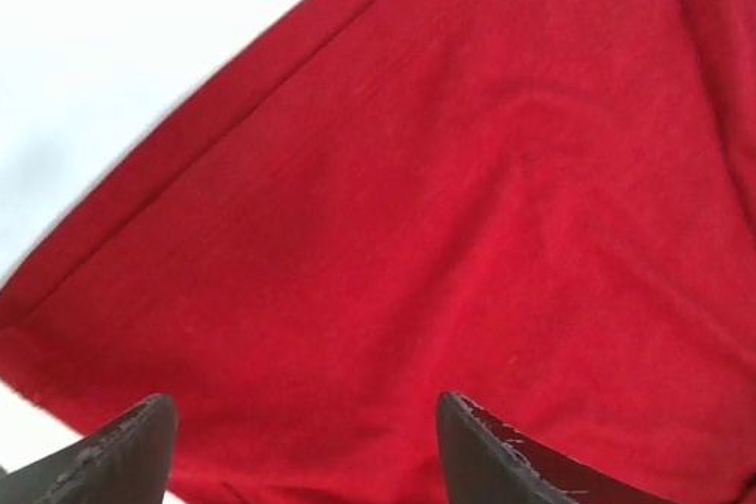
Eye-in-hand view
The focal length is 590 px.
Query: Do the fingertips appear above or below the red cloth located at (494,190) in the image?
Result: Below.
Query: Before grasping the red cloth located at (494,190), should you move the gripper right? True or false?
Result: True.
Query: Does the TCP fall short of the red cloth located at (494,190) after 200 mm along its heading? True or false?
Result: False.
